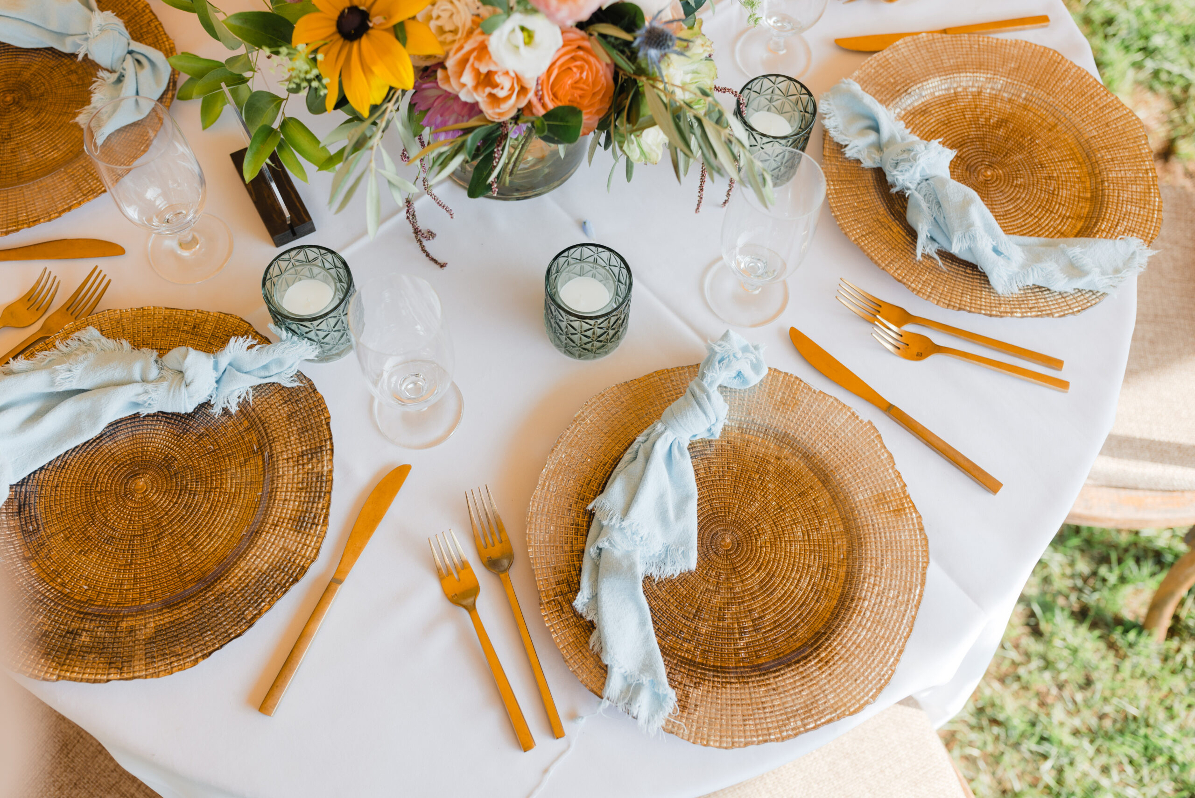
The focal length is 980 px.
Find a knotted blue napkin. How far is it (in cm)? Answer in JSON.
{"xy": [655, 531], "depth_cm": 76.7}
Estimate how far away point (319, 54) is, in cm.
67.4
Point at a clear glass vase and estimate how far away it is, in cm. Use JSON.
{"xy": [532, 167], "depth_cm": 87.9}
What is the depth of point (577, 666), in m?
0.736
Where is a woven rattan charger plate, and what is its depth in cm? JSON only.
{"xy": [756, 557], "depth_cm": 78.5}
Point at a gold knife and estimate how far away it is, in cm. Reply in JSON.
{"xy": [338, 578], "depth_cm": 77.6}
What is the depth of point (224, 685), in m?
0.742
